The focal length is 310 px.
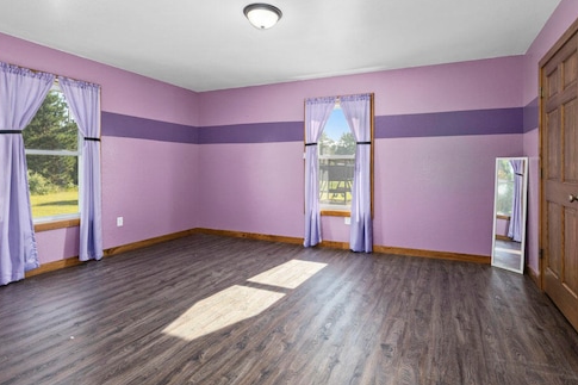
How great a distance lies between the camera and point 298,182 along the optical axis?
503 centimetres

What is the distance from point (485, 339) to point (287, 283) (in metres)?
1.84

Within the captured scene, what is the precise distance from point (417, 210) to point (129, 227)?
13.6 feet

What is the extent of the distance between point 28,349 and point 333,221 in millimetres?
3545

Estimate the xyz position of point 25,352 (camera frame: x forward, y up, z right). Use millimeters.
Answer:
(2268, -1022, -1691)

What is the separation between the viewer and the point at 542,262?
2.88 meters

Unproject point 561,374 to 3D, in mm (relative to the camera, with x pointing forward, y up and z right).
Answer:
(1751, -1051, 1583)

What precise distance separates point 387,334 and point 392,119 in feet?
9.68

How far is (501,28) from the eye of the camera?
2845mm

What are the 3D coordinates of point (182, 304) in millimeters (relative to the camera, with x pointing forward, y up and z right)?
(2905, -967, -911)

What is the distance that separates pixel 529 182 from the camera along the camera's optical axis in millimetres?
3282

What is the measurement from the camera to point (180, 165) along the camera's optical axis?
5.60m

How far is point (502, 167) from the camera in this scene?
3.63 meters

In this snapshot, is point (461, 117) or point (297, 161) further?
point (297, 161)

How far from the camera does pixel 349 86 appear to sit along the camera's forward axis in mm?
4534

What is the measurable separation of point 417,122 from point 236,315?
3284 millimetres

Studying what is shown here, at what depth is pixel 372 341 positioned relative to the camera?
2.21 m

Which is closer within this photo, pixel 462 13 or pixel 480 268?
pixel 462 13

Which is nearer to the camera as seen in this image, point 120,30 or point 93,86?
point 120,30

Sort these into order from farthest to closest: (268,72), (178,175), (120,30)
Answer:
(178,175)
(268,72)
(120,30)

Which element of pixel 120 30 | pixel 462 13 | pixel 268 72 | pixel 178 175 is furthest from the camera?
pixel 178 175

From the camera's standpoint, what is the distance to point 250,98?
5373 millimetres

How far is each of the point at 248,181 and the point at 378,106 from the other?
251cm
